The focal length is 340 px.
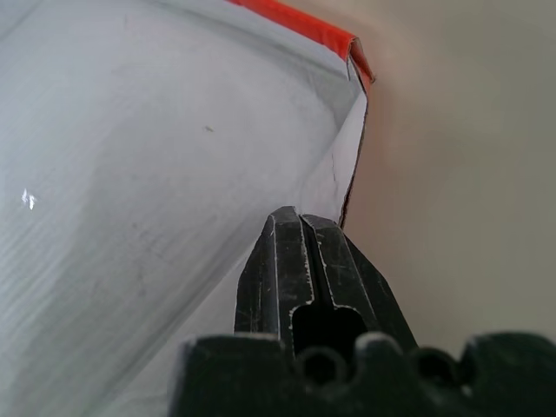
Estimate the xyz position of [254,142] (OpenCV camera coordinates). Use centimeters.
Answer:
(-0.7, -2.3, 11.8)

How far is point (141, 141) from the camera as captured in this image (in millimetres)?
119

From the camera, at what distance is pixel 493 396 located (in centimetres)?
4.7

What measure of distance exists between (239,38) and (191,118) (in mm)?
38

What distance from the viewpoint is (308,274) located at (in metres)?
0.065

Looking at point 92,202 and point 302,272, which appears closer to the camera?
point 302,272

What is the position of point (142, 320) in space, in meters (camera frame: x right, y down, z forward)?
(-0.038, 0.033, 0.099)

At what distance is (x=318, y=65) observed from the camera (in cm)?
12.0

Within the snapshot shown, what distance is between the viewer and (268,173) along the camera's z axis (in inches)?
4.45

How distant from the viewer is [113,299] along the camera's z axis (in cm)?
10.1

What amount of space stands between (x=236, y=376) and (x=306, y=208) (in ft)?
0.200

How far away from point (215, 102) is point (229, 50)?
23 mm

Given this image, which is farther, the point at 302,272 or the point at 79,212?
the point at 79,212

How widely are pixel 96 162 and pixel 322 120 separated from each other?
0.254ft

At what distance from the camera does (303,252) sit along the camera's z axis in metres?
0.069

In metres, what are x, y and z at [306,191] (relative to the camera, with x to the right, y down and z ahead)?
(0.010, -0.005, 0.108)

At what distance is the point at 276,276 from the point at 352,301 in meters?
0.014

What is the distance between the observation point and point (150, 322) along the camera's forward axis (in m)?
0.099

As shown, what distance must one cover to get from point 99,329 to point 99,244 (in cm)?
2.5

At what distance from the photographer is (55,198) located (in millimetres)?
114

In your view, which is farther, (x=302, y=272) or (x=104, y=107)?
(x=104, y=107)
